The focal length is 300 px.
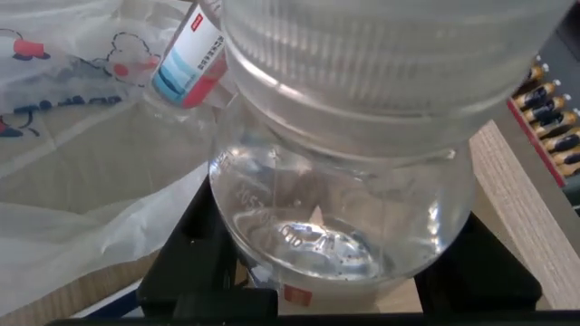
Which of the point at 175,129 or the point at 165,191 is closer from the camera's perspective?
the point at 165,191

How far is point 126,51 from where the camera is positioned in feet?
1.052

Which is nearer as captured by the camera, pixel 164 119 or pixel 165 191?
pixel 165 191

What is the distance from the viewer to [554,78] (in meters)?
1.418

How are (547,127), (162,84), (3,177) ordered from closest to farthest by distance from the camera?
(3,177), (162,84), (547,127)

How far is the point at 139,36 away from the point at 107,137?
0.409 feet

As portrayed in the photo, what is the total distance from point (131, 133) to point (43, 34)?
10.7 centimetres

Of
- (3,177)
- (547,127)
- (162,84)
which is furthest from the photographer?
(547,127)

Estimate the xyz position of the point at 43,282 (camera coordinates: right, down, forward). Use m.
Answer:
(-0.122, 0.061, 0.145)

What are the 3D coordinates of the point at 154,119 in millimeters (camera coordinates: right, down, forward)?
(-148, -46, 322)

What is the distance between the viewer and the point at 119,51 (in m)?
0.316

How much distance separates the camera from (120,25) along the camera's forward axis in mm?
316

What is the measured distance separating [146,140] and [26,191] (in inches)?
4.20

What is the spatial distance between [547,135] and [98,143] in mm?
1892

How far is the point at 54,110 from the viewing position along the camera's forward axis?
26.2 centimetres

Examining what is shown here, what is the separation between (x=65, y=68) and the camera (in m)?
0.273

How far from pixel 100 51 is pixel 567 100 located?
6.140 ft

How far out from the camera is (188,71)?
0.268 meters

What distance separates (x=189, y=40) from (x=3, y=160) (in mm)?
173

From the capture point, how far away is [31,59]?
0.250m

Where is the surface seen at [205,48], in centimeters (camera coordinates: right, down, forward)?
(-7.1, -9.6, 24.8)

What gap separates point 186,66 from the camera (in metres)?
0.265
